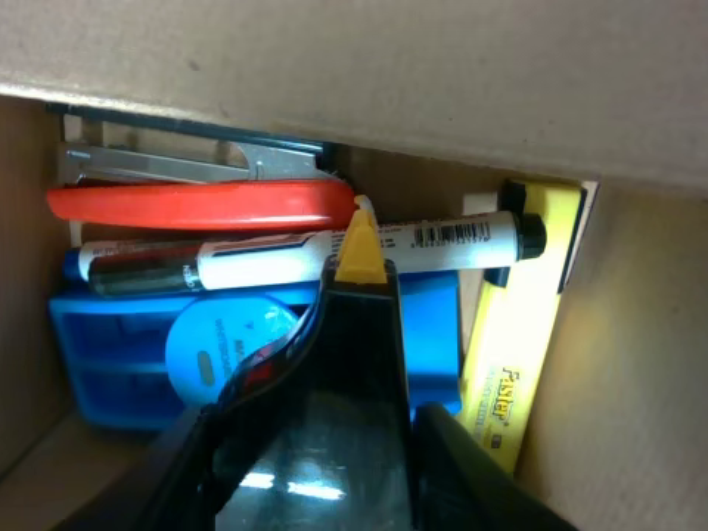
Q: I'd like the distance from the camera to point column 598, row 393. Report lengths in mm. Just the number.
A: 139
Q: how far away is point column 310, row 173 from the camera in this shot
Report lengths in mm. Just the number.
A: 151
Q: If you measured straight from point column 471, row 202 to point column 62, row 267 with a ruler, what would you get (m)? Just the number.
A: 0.149
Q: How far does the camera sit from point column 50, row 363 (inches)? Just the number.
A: 6.8
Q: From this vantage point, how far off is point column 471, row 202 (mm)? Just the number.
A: 161
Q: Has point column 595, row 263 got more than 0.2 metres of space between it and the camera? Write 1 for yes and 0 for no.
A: 0
